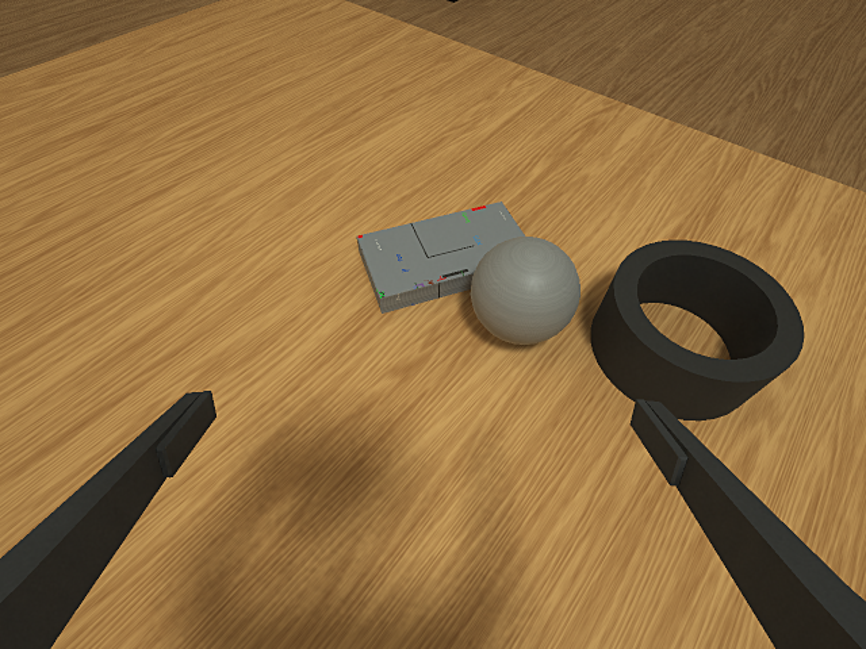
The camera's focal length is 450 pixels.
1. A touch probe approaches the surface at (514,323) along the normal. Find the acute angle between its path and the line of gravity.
78°
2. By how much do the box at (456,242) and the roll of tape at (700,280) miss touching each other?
5.3 cm
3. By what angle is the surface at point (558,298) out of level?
52°
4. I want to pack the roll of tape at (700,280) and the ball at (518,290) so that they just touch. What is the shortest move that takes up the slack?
1.7 cm
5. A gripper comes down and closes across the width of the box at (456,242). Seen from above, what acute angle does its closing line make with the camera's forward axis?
20°
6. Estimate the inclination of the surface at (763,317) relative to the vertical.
0°
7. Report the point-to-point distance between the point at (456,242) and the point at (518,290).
9.3 cm
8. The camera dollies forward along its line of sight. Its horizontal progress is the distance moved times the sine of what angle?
36°
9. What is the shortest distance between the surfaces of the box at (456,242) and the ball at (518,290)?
0.7 cm
